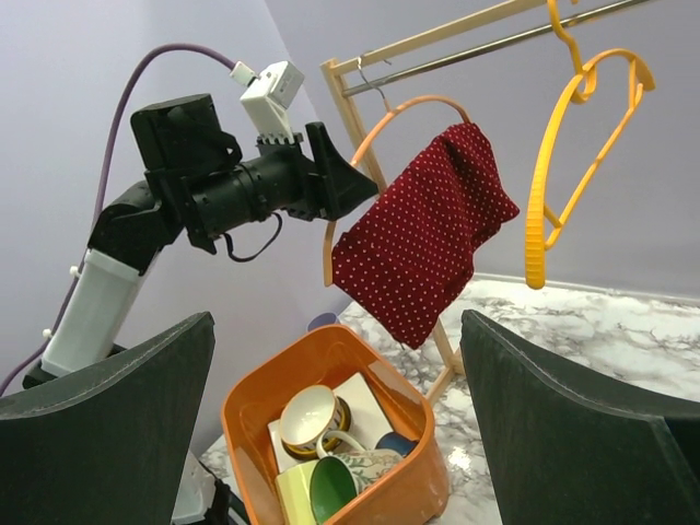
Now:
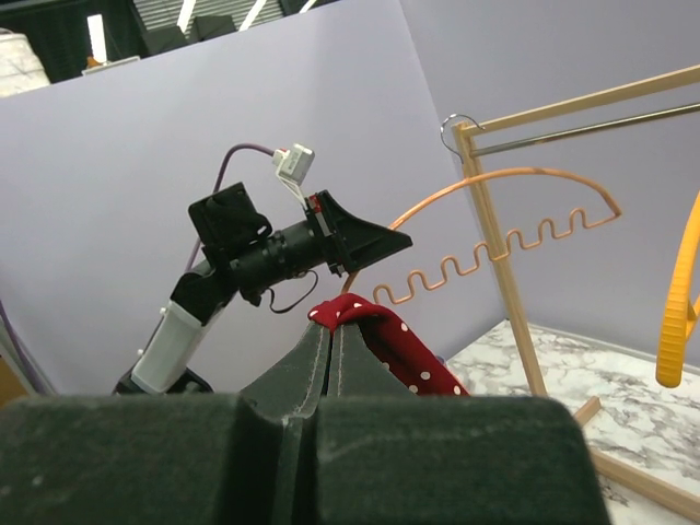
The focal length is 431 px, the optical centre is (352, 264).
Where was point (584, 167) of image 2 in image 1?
[443, 109]
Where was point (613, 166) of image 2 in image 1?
[468, 106]
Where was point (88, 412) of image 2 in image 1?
on the gripper
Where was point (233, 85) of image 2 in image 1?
[44, 28]
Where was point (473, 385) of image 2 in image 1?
[366, 334]
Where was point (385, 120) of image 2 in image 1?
hidden
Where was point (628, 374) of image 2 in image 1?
[498, 297]
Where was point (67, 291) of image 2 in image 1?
out of view
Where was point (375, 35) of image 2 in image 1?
out of view
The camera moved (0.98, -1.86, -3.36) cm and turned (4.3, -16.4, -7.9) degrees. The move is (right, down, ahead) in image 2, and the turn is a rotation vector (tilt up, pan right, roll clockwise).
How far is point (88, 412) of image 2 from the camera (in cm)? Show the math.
Same point in image 1: it moves with the camera, so can't triangulate
Estimated depth ≈ 3.4 cm
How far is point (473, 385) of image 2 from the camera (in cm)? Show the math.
Same point in image 1: (366, 334)
Lens distortion: small
With the camera's turn undone = (366, 334) rotated by (-4.3, 16.4, 7.9) degrees = (482, 382)
Parallax in x = 482 - 473 = 9 px, too small to triangulate
Estimated depth ≈ 103.1 cm
